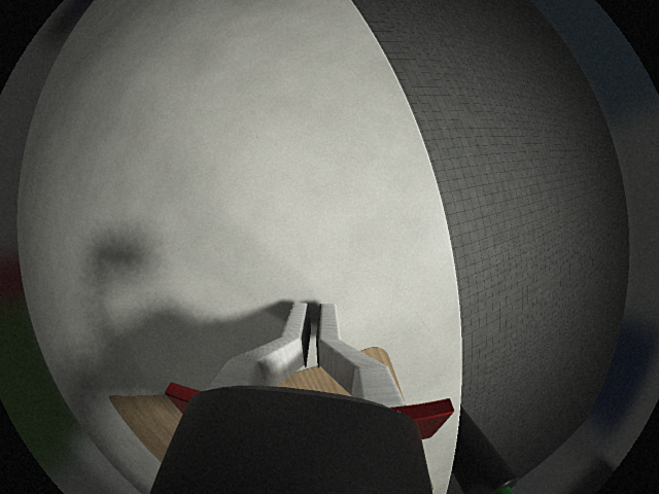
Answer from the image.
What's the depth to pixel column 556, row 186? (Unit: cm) 102.8 cm
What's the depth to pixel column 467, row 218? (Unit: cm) 102.7 cm
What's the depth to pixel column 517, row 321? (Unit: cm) 106.7 cm
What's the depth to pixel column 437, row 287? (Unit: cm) 11.8 cm
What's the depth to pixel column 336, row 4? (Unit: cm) 10.7 cm
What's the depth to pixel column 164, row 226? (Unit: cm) 11.4 cm
